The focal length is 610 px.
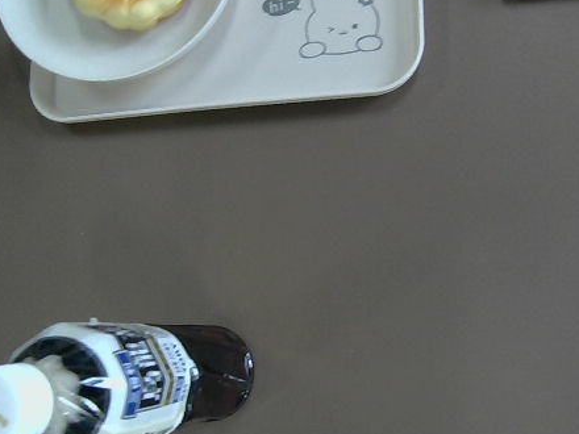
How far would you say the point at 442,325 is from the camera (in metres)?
0.38

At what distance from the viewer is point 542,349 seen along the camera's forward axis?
364mm

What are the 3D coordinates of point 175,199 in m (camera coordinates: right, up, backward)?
(-0.084, 0.013, -0.455)

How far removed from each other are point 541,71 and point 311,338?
23.3cm

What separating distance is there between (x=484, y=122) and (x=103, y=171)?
0.929 feet

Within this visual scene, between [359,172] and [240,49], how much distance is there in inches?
5.22

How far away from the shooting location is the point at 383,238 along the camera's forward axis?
405 millimetres

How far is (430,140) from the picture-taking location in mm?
408

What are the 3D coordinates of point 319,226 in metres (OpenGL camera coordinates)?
(0.020, -0.007, -0.419)

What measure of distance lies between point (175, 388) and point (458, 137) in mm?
242

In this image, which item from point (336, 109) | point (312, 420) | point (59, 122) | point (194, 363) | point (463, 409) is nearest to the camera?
point (194, 363)

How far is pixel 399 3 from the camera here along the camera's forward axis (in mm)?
431

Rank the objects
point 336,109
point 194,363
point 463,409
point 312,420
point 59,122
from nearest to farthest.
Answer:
point 194,363
point 463,409
point 312,420
point 336,109
point 59,122

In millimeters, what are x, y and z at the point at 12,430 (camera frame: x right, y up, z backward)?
(-100, -77, -220)

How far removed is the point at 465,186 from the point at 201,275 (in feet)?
0.63

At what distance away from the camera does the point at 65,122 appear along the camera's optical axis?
0.49 m

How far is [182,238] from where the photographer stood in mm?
447

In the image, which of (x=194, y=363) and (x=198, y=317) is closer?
(x=194, y=363)

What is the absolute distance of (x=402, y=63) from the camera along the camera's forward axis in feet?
1.38

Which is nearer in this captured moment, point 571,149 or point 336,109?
point 571,149

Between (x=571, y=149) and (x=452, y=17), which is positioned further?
(x=452, y=17)

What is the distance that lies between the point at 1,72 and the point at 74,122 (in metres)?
0.09

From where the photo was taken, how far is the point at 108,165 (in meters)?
0.48
